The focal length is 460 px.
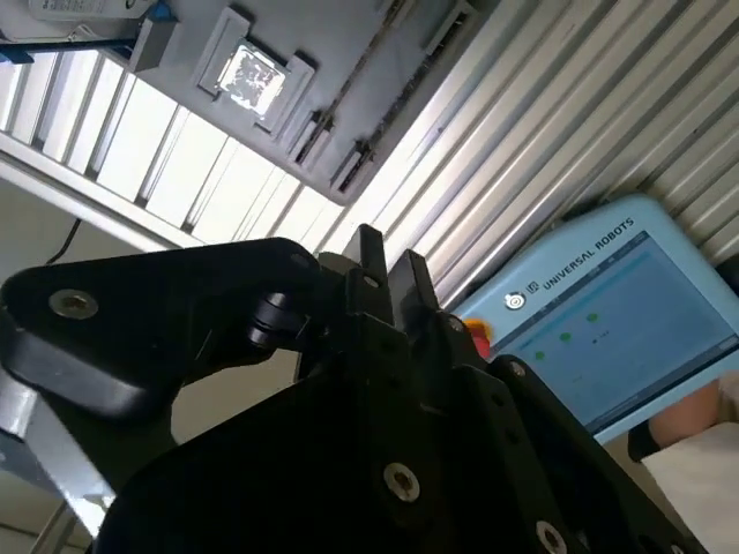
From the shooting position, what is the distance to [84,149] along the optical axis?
13.30 inches

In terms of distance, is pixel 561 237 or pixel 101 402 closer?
pixel 101 402

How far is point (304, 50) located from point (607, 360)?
1.169 ft

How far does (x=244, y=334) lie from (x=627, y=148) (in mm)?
341

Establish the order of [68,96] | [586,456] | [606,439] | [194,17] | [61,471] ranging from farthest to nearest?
1. [606,439]
2. [68,96]
3. [194,17]
4. [586,456]
5. [61,471]

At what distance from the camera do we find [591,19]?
29.5 centimetres

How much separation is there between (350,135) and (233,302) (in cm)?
25.3

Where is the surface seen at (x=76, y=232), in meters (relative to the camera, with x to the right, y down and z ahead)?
(-0.244, -0.037, 0.378)

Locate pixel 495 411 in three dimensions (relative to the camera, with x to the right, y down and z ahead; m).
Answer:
(0.024, 0.026, 0.086)

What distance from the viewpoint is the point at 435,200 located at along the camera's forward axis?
0.360 metres

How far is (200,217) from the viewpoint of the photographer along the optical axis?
366 mm

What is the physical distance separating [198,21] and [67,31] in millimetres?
97

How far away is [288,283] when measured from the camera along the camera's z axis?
10.3 cm

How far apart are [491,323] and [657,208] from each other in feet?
0.488

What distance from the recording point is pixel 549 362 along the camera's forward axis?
40.7 cm

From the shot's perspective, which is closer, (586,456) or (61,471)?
(61,471)

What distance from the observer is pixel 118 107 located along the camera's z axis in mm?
323

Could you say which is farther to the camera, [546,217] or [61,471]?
[546,217]

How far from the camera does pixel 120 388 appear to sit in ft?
0.213

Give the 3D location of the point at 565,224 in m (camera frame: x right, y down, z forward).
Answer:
(0.148, -0.039, 0.342)

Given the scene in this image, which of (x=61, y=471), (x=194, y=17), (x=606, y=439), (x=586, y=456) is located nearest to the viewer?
(x=61, y=471)

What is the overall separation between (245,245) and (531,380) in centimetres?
7.6

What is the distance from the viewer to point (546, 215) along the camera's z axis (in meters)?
0.366
